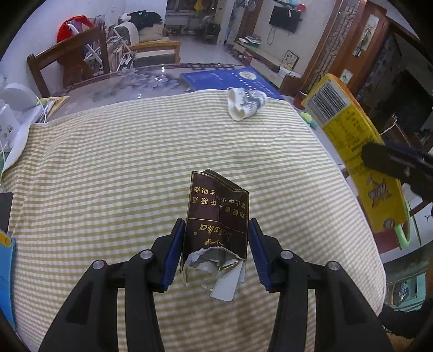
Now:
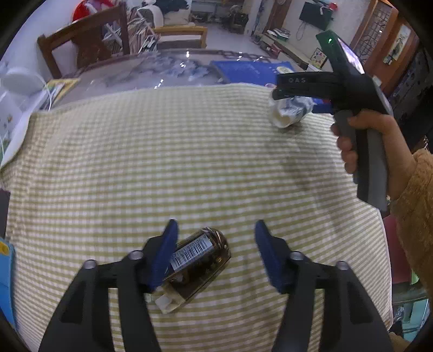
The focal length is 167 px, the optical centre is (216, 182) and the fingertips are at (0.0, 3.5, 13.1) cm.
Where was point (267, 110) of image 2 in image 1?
[227, 108]
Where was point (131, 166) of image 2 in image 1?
[120, 166]
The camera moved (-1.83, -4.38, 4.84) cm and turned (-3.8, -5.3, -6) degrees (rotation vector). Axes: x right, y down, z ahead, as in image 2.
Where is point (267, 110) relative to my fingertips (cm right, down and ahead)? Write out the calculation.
Same point in image 1: (227, 108)
Lens distortion: too large to triangulate
Depth ≈ 25.8 cm
Right of the camera ≈ 8.8 cm
Down from the camera ≈ -12.4 cm
From the fingertips = (right, down, depth) - fingertips = (8.8, -12.4, 25.8) - (0.0, 3.5, 13.1) = (8.8, -15.9, 12.7) cm
Would closing now pinch that exact spot? no
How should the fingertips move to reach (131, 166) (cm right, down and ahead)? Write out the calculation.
Same point in image 1: (120, 166)
Lens distortion: too large to triangulate
Depth ≈ 17.9 cm
Right of the camera ≈ -10.0 cm
Down from the camera ≈ -1.9 cm
From the fingertips = (right, down, depth) - fingertips = (-10.0, -1.9, 17.9) - (0.0, 3.5, 13.1) = (-10.0, -5.4, 4.8) cm
Would closing now pinch that exact spot? no
